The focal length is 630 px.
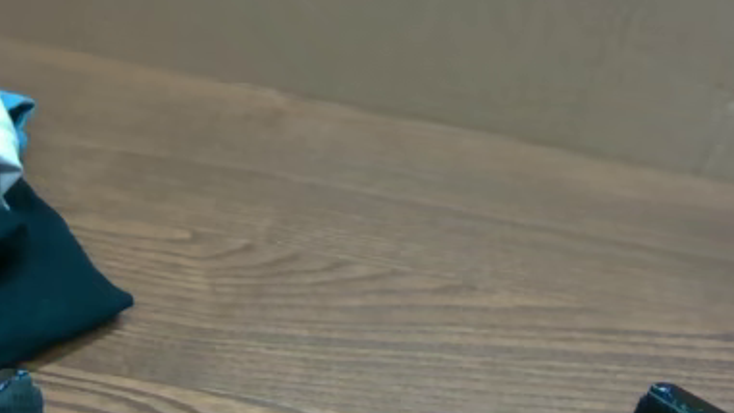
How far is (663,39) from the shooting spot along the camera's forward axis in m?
0.586

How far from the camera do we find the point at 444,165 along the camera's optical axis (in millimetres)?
549

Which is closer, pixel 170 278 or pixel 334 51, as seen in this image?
pixel 170 278

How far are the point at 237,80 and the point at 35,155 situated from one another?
0.226m

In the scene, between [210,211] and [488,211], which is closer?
[210,211]

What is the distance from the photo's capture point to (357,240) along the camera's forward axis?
1.403ft

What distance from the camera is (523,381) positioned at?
350 millimetres

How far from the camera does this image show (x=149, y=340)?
314 mm

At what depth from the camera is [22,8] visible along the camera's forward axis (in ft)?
1.885

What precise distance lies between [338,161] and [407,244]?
0.375 feet

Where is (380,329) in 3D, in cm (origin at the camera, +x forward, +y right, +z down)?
(35.9, 0.7, 6.9)

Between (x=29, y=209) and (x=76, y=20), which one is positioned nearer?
(x=29, y=209)

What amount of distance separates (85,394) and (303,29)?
399 millimetres

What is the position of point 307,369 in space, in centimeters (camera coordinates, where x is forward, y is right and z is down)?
(32.2, -3.1, 8.3)

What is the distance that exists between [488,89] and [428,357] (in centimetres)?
34.0

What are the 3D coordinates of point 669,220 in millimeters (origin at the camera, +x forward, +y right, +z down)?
(550, 260, 12)

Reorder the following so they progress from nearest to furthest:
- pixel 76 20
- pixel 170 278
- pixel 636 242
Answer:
pixel 170 278
pixel 636 242
pixel 76 20

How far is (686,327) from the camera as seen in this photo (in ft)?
1.388

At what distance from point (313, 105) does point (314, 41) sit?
0.197ft

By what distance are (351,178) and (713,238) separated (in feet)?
1.023

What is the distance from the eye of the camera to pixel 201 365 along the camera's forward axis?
12.16 inches

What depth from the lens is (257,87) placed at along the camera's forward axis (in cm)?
60.9

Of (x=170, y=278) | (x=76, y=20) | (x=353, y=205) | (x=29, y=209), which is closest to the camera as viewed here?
(x=29, y=209)
